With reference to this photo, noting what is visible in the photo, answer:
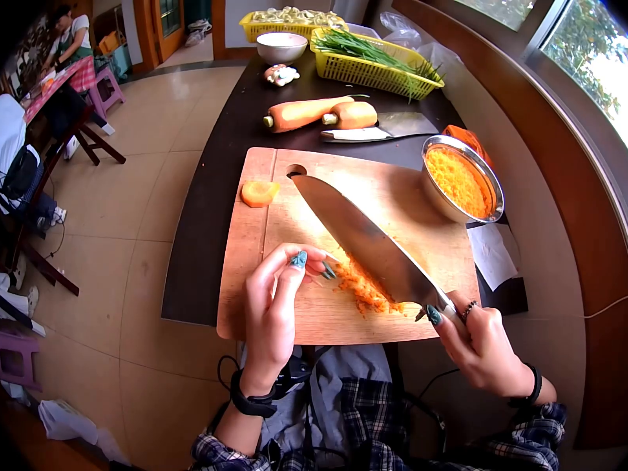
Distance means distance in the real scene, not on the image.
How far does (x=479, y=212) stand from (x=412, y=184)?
0.384 feet

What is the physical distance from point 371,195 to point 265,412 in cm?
29.8

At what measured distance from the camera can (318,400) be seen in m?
0.409

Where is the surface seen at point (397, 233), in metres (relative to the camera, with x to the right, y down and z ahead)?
(0.110, -0.004, 0.303)

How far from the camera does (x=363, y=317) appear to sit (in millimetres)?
250

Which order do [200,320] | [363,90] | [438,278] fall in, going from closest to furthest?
1. [200,320]
2. [438,278]
3. [363,90]

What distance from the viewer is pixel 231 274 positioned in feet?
0.825

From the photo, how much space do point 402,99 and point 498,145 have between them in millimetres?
281

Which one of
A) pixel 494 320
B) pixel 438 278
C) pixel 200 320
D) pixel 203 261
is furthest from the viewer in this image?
pixel 438 278

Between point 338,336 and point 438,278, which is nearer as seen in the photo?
point 338,336

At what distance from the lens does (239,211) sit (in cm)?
28.5

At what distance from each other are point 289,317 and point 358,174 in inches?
9.31

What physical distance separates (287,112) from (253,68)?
0.936 feet

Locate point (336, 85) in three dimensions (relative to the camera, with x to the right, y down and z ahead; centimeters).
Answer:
(5.0, -35.8, 49.2)

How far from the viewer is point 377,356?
1.545 feet

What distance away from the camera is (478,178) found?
1.119 feet

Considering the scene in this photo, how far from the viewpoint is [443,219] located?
1.085 feet

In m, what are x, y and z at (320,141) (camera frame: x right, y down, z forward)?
(0.011, -0.159, 0.385)

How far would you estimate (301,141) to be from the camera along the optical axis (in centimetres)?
37.8

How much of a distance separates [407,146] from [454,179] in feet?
0.470

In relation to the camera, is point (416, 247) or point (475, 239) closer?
point (416, 247)

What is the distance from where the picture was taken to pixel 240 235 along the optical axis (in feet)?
0.891
